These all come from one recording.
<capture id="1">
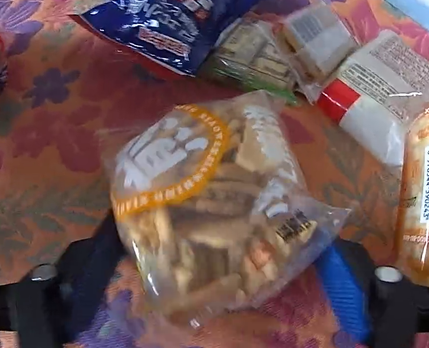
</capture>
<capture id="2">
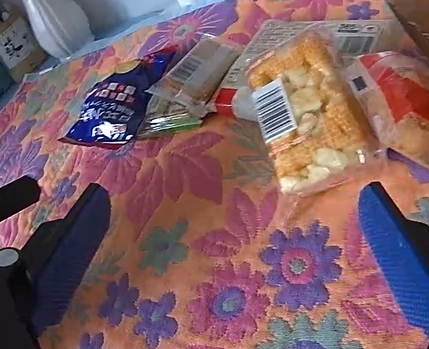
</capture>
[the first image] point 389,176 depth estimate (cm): 14
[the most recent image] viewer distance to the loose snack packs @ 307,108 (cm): 16
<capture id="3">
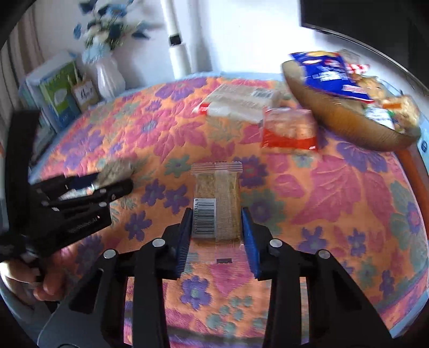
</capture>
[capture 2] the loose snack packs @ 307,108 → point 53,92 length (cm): 40
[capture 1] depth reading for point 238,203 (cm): 9
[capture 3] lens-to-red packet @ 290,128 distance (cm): 16
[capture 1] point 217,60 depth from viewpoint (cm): 15
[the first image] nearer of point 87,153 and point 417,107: point 417,107
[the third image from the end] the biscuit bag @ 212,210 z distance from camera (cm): 9
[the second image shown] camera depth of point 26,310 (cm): 7
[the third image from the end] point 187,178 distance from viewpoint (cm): 9
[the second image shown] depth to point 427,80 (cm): 12
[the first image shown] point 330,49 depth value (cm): 15
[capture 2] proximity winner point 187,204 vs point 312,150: point 312,150
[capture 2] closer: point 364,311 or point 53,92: point 364,311
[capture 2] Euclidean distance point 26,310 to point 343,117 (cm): 14
